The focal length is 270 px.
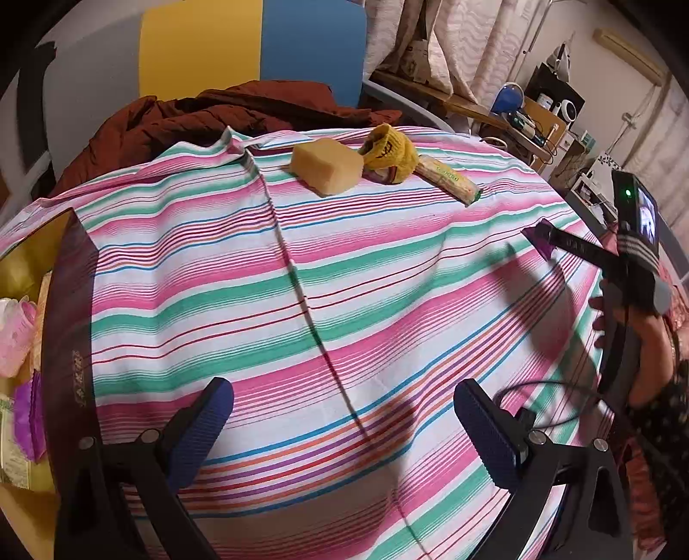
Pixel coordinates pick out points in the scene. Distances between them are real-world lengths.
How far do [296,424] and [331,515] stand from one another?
0.178 feet

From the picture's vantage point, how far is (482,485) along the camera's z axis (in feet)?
0.395

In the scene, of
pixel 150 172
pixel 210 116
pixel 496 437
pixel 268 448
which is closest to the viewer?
pixel 496 437

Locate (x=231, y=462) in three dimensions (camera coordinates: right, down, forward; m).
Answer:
(-0.057, 0.083, 0.110)

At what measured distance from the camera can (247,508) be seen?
9.8cm

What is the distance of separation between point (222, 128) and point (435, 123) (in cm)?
53.5

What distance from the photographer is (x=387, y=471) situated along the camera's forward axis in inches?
4.70

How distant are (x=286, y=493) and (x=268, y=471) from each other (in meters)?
0.015

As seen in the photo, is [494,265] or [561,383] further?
[494,265]

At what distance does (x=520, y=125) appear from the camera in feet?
3.539

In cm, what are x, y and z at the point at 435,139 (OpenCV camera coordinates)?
(16.6, -29.0, 38.7)

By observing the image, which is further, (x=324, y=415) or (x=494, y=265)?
(x=494, y=265)

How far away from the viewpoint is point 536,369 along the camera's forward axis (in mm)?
179

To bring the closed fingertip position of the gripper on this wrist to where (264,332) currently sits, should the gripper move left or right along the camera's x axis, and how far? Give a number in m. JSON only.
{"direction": "left", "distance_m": 0.047}

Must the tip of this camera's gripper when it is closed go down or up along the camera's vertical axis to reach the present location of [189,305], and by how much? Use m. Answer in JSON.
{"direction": "up", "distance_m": 0.033}

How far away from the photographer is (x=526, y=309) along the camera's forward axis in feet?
0.713

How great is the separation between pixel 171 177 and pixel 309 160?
0.525ft

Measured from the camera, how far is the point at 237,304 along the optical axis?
160 mm

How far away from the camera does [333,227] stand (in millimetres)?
221

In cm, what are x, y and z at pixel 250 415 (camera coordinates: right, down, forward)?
(-4.9, 6.0, 12.6)

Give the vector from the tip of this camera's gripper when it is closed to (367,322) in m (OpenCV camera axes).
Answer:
(0.016, -0.021, 0.041)

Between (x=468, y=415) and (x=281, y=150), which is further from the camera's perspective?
(x=281, y=150)

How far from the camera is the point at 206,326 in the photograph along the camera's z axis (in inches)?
5.84

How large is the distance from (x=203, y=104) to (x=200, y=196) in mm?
309

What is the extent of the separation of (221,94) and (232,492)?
54.1 centimetres

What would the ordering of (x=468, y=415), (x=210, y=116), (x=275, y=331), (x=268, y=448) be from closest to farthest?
1. (x=468, y=415)
2. (x=268, y=448)
3. (x=275, y=331)
4. (x=210, y=116)

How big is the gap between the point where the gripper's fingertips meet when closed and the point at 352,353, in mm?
27
